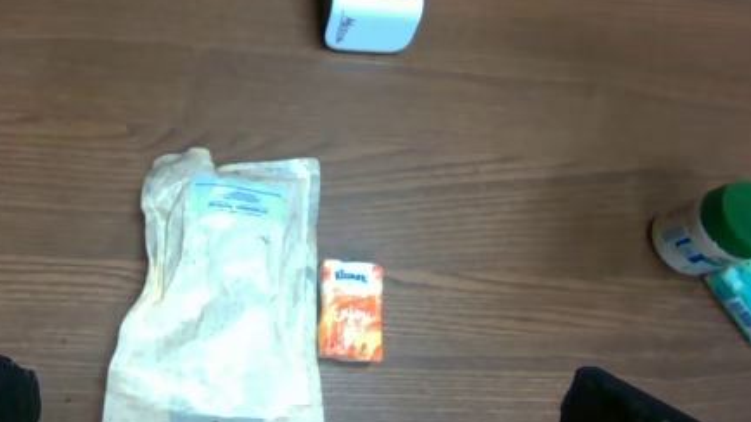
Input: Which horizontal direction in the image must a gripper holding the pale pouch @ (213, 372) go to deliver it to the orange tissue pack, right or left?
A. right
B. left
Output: A
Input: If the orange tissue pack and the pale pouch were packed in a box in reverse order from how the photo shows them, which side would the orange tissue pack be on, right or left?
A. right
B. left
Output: B
